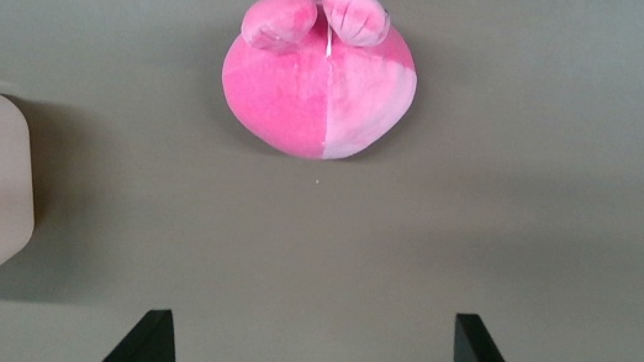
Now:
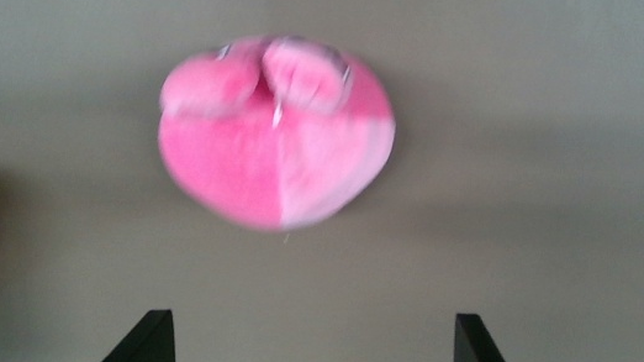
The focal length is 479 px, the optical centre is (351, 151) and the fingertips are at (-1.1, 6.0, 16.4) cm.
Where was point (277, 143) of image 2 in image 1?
[328, 70]
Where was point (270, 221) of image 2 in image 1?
[314, 145]
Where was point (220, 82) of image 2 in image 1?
[291, 11]
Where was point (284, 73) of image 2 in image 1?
[340, 8]
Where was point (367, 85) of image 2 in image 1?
[396, 38]
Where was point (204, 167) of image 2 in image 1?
[263, 95]
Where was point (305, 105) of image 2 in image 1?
[352, 38]
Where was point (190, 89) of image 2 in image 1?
[268, 17]
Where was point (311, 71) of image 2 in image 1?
[362, 6]
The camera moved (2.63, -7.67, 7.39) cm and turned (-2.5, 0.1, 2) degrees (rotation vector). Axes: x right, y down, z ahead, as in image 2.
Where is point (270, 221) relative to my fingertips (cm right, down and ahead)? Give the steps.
Match in image 1: (314, 145)
Lens distortion: small
With the camera's turn undone = (314, 145) rotated by (2.5, -0.1, -2) degrees = (313, 125)
Disparity in y = 125 − 221 = -96 px
Pixels from centre = 125 − 151 = -26 px
Depth = (focal length × move down − pixels from centre × move ahead) ÷ disparity = (479 × (-7.67) − (-26) × 7.39) ÷ (-96) = (-3673.93 − (-192.14)) ÷ (-96) = -3481.79 ÷ (-96) = 36.3 cm
Right of the camera = (x − centre x) × depth ÷ focal length = (270 − 351) × 36.3 ÷ 479 = -6.1 cm
Down from the camera = (y − centre y) × depth ÷ focal length = (221 − 151) × 36.3 ÷ 479 = 5.3 cm
From the fingertips = (right, down, depth) − fingertips = (-6.1, 5.3, 36.3) − (-1.1, 6.0, 16.4) = (-5.0, -0.7, 19.9) cm
Would closing now pinch that exact spot? no
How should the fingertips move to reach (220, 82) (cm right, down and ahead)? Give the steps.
Match in image 1: (291, 11)
Lens distortion: small
With the camera's turn undone = (291, 11) rotated by (2.5, -0.1, -2) degrees = (284, -10)
Disparity in y = -10 − 82 = -92 px
Pixels from centre = -10 − 151 = -161 px
Depth = (focal length × move down − pixels from centre × move ahead) ÷ disparity = (479 × (-7.67) − (-161) × 7.39) ÷ (-92) = (-3673.93 − (-1189.79)) ÷ (-92) = -2484.14 ÷ (-92) = 27.0 cm
Right of the camera = (x − centre x) × depth ÷ focal length = (220 − 351) × 27.0 ÷ 479 = -7.4 cm
Down from the camera = (y − centre y) × depth ÷ focal length = (82 − 151) × 27.0 ÷ 479 = -3.9 cm
From the fingertips = (right, down, depth) − fingertips = (-7.4, -3.9, 27.0) − (-1.1, 6.0, 16.4) = (-6.3, -9.9, 10.6) cm
Would closing now pinch that exact spot? no
